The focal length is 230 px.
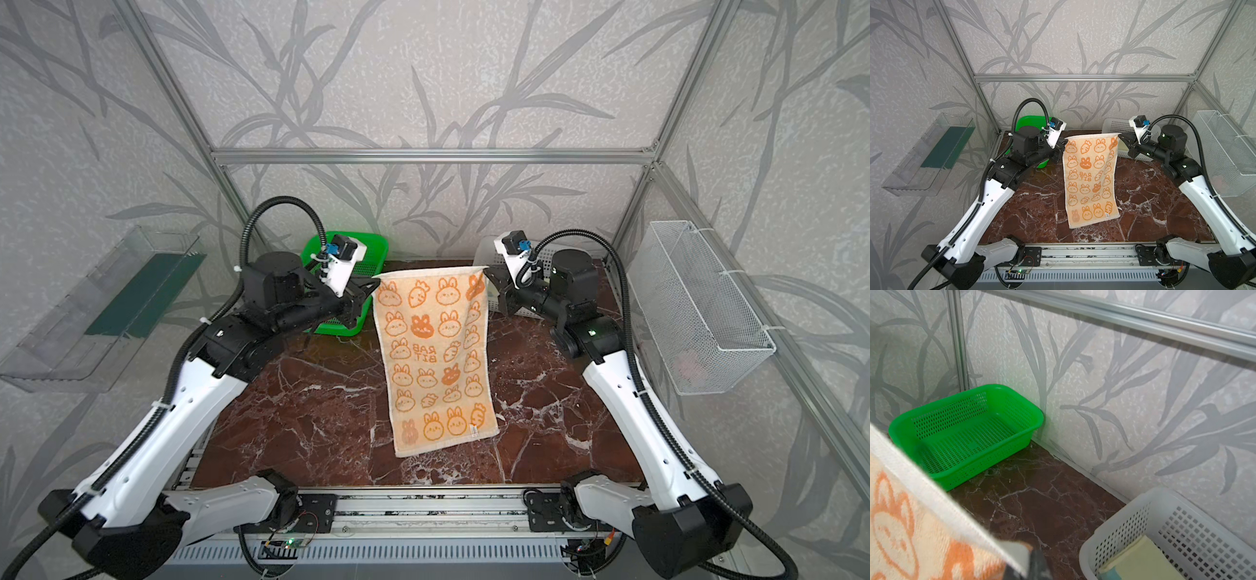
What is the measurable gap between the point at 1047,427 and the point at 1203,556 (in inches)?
17.65

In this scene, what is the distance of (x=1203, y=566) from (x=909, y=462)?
565 millimetres

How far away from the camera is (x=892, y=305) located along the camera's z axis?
1.899ft

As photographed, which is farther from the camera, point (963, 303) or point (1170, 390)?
point (963, 303)

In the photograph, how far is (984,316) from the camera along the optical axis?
0.68 m

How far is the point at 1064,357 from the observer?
1.921ft

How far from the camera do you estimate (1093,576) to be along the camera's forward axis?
1.219ft

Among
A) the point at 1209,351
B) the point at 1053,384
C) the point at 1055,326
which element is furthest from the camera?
the point at 1053,384

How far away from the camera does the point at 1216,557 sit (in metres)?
0.49

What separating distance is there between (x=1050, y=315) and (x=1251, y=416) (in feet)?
1.40

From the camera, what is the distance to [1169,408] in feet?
1.65

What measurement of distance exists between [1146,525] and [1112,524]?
0.13 metres

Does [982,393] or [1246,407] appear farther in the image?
[982,393]

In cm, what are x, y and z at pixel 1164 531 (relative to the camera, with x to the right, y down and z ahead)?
(20.7, 18.9, 54.1)

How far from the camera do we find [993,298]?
62.9 cm

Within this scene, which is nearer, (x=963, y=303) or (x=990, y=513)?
(x=990, y=513)

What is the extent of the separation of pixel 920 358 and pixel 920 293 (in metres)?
0.19

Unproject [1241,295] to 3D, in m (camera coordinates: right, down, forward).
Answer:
(0.249, -0.187, 0.376)

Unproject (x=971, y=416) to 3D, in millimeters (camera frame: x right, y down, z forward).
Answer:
(-309, -55, 732)

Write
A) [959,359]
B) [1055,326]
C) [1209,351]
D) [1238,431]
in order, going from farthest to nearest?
[959,359]
[1055,326]
[1238,431]
[1209,351]

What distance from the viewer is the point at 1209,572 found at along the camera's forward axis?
498 millimetres

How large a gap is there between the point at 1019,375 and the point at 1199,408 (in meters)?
0.47

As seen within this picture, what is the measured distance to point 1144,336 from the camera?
0.47 meters
